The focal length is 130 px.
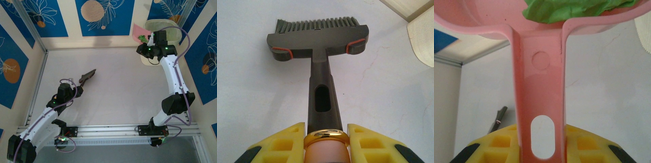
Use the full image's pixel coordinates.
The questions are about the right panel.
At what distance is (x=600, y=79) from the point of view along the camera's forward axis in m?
0.363

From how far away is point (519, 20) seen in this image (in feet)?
0.320

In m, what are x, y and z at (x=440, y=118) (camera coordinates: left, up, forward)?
(0.551, -0.200, 0.715)

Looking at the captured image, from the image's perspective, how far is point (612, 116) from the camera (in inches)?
13.12

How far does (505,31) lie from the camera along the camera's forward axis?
61 millimetres

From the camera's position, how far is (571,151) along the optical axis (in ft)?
0.201

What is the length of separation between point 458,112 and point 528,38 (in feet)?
2.725

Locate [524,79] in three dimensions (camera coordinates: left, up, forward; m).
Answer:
(0.009, 0.001, 0.071)

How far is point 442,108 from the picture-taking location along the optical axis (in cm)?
72.9

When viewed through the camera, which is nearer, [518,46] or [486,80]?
[518,46]

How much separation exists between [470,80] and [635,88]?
734 mm

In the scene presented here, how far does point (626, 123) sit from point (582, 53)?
218 mm

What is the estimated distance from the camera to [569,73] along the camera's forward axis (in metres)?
0.416

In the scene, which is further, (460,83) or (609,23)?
(460,83)

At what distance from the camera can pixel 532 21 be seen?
0.097 metres

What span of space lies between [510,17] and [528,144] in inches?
3.44

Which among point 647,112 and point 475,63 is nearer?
point 647,112
